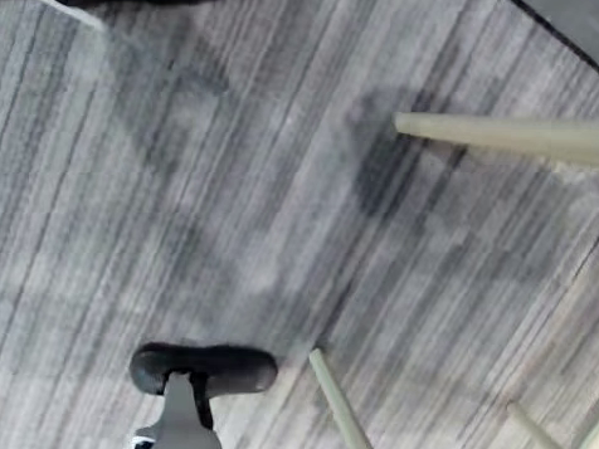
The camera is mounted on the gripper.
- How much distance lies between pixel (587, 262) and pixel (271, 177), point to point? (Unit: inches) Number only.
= 23.9
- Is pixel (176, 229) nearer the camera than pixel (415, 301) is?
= Yes.
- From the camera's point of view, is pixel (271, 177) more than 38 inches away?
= No.
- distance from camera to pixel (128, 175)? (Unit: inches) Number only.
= 20.5
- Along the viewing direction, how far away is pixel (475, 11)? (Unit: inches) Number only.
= 21.6
